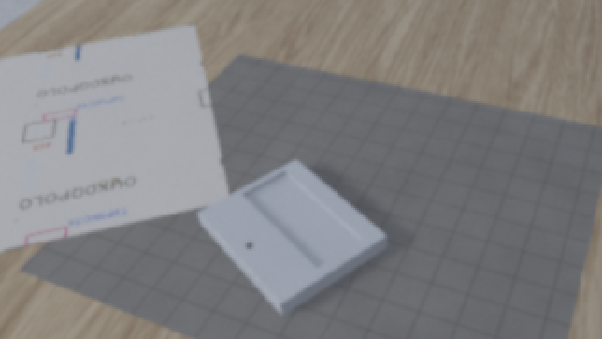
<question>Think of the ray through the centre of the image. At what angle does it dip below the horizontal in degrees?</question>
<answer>41°.</answer>
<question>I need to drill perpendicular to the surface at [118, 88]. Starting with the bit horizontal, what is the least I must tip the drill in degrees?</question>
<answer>90°.</answer>
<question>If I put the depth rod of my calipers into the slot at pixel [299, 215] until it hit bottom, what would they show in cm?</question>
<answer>0.5 cm.</answer>
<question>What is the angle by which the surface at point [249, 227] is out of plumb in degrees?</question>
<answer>90°.</answer>
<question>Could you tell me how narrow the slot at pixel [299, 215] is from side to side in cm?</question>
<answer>4.0 cm.</answer>
